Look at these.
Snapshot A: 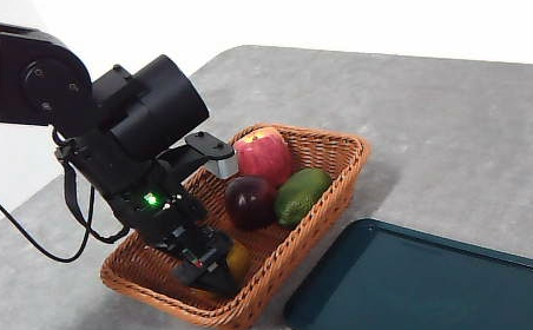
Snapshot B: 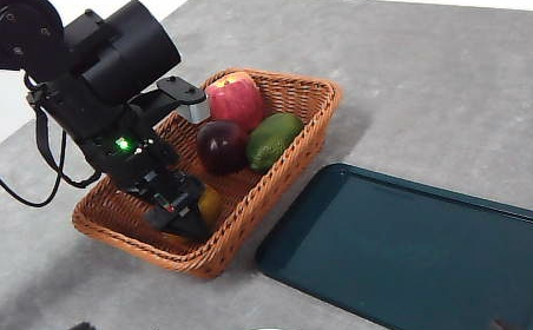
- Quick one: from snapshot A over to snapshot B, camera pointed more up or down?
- down
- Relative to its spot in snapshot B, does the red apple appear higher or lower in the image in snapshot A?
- lower
